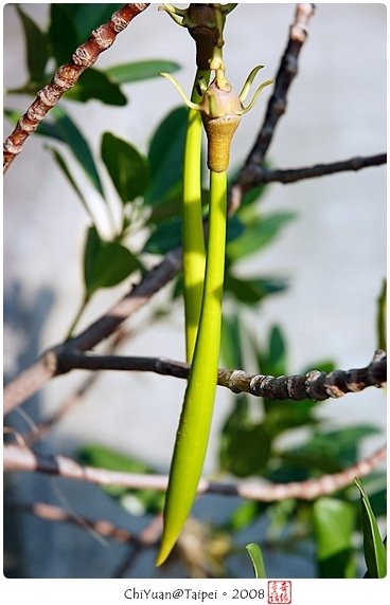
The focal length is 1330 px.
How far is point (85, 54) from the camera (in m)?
0.513
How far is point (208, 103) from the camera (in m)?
0.484
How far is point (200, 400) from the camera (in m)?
0.493
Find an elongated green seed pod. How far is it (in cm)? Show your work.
Location: (197, 378)
Edges: (162, 562), (226, 178)
Apparent size = √((226 - 162)² + (562 - 178)²) = 389 px
Physical size ≈ 14.5 cm
Distance = focal length × physical size / apparent size = 1330 × 14.5 / 389 = 49.6 cm
